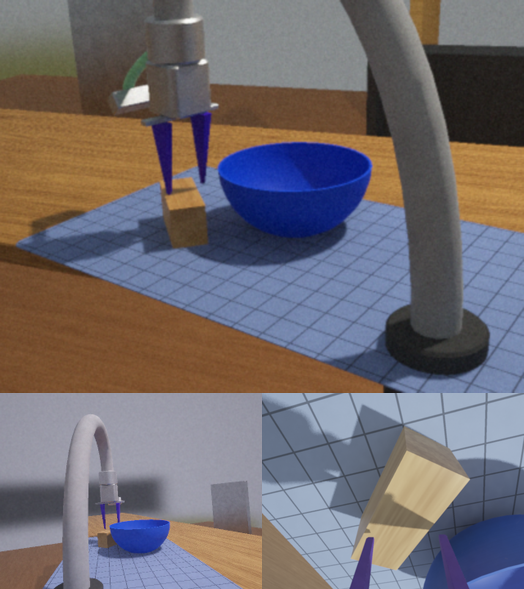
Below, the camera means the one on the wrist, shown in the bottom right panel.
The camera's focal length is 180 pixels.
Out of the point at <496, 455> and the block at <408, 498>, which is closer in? The block at <408, 498> sits closer.
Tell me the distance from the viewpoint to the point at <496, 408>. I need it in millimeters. About 127 millimeters from the camera.
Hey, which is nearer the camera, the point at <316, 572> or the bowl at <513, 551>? The bowl at <513, 551>, it seems.
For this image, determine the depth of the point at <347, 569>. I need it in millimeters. Close to 250 millimeters.
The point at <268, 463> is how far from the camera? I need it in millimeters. 159 millimeters, roughly.
